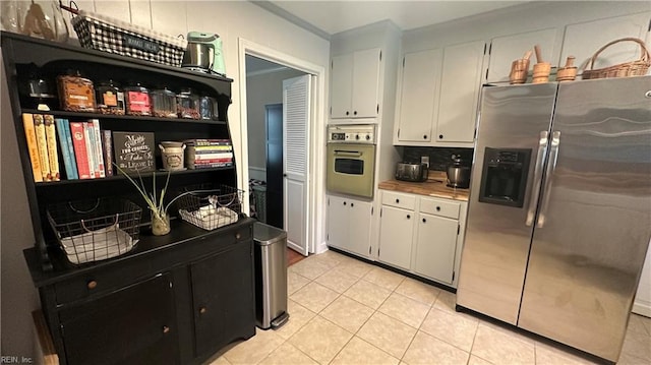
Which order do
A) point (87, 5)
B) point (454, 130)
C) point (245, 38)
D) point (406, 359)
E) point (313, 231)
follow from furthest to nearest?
point (313, 231)
point (454, 130)
point (245, 38)
point (406, 359)
point (87, 5)

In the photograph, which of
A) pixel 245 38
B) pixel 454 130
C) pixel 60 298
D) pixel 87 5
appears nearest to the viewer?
pixel 60 298

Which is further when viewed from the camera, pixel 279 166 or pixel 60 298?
pixel 279 166

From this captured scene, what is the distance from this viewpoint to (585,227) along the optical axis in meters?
1.62

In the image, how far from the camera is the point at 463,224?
2277 millimetres

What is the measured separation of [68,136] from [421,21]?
2.79 metres

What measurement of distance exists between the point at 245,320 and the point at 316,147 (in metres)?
1.83

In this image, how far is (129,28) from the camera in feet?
4.04

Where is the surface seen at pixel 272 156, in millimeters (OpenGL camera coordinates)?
(-728, 361, -3527)

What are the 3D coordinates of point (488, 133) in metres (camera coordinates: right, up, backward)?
(1.17, 0.35, -1.86)

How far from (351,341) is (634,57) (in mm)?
2821

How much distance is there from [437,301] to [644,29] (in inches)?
98.2

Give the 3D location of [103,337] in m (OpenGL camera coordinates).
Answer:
(-0.98, -0.68, -1.14)

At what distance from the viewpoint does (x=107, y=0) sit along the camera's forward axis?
1390mm

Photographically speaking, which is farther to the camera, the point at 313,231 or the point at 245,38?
the point at 313,231

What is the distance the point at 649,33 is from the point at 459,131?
1301 mm

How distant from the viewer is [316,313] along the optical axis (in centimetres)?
212

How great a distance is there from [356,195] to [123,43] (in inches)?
89.1

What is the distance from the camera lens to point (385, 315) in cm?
211

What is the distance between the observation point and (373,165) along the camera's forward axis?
270 centimetres

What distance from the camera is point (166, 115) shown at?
57.4 inches

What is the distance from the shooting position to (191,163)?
1.57m

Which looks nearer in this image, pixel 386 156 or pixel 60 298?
pixel 60 298
